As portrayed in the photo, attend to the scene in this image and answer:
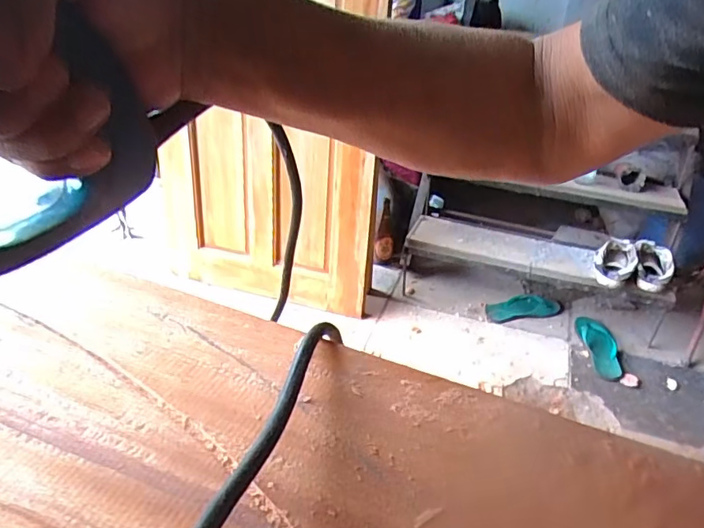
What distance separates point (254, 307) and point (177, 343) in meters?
1.432

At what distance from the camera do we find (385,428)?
0.234 meters

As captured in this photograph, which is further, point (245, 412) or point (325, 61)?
point (325, 61)

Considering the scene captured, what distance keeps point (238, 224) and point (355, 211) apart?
1.148 ft

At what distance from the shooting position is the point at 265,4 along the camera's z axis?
262 millimetres

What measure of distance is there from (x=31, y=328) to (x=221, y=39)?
7.15 inches

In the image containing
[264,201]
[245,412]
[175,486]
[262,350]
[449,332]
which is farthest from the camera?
[449,332]

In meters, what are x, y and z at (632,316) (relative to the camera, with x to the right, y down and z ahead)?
(0.958, 0.180, 1.658)

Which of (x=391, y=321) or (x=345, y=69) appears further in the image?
(x=391, y=321)

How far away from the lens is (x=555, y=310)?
1.670 metres

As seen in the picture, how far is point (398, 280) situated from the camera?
180.1cm

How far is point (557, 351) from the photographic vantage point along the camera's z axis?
1530 mm

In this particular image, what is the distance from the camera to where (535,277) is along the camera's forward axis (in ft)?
5.128

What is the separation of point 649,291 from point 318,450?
1.467 meters

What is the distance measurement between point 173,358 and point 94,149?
4.26 inches

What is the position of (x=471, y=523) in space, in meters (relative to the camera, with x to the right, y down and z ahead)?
(0.047, 0.102, 0.197)

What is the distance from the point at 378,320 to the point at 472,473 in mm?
1423

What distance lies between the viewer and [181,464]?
219mm

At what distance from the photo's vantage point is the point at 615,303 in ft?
5.589

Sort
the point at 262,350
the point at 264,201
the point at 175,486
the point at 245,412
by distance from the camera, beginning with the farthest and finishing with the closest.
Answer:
the point at 264,201 → the point at 262,350 → the point at 245,412 → the point at 175,486

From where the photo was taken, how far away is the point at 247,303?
1.680 m

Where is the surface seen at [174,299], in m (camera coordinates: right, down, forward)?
(-0.102, 0.020, 0.306)

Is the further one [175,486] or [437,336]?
[437,336]
